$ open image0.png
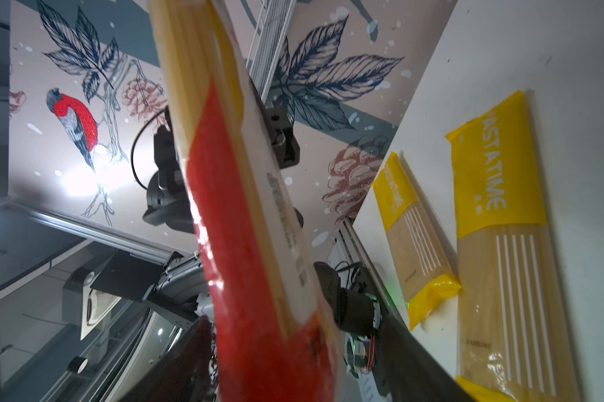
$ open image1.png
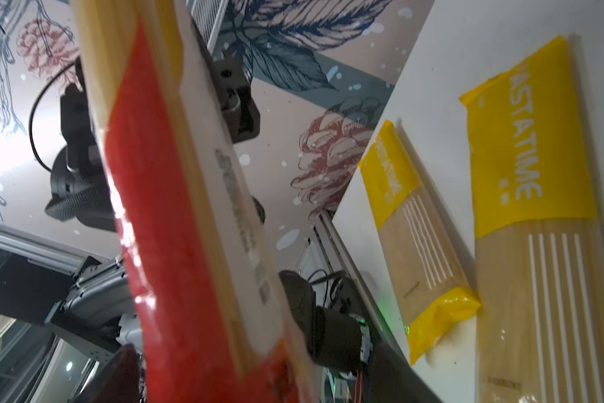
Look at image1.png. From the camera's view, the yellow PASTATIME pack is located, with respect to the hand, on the right.
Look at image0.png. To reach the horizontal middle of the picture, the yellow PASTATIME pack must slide left.
